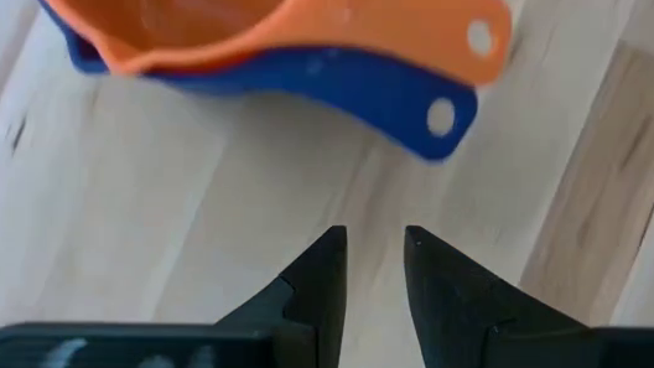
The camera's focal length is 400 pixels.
<question>Less than 30 centimeters from the camera: is that where the orange cup seen at x=255, y=5 is?</question>
<answer>Yep.</answer>
<question>How far back from the lens is pixel x=281, y=212, in cm?</question>
<answer>16.5 centimeters.</answer>
<question>Depth reading at pixel x=351, y=276, in cm?</question>
<answer>16.6 centimeters.</answer>
<question>Roughly how far is pixel x=645, y=102 from the orange cup seen at x=255, y=5 in the actual scene, in cm?</question>
<answer>17.0 centimeters.</answer>
<question>Let me know the depth of pixel x=558, y=112. Report lengths in cm.</question>
<answer>16.5 centimeters.</answer>
